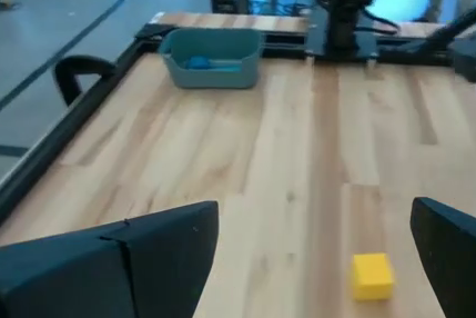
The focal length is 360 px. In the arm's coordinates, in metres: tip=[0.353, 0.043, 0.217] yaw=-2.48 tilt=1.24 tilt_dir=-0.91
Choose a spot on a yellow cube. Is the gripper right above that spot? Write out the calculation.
Yellow cube: at (372, 276)
Spot straight below the gripper: below the image
Error right in the image ~ 0.070 m
Error up in the image ~ 0.099 m
Image right, in the arm's axes = (cos(yaw), sin(yaw)) = (cos(-2.48), sin(-2.48)) = (-0.789, -0.614)
Image up, in the arm's axes = (-sin(yaw), cos(yaw)) = (0.614, -0.789)
Move = error right * image right + error up * image up = 0.070 * (-0.789, -0.614) + 0.099 * (0.614, -0.789) = (0.006, -0.121) m
New position = tip + move = (0.353, 0.043) + (0.006, -0.121) = (0.359, -0.078) m
Length of the move = sqrt(0.006**2 + (-0.121)**2) = 0.121 m
Lined up (within 0.02 m)? 0.121 >= 0.02, so no
